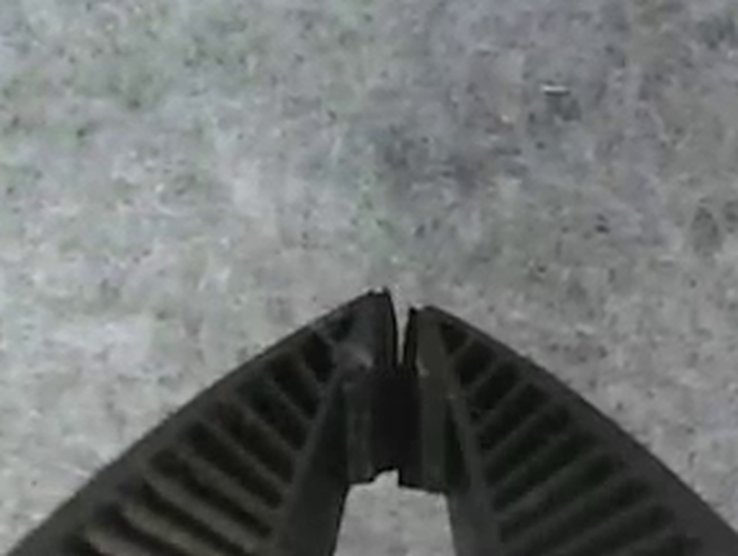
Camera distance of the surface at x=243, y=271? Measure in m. approx. 0.139 metres
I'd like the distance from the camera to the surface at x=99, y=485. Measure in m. approx. 0.101 metres
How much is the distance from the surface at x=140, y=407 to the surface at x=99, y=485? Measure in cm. approx. 4.3 centimetres
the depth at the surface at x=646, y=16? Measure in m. approx. 0.130 metres
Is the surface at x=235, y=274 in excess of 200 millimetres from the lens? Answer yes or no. no
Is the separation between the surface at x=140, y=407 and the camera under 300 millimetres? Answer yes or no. yes
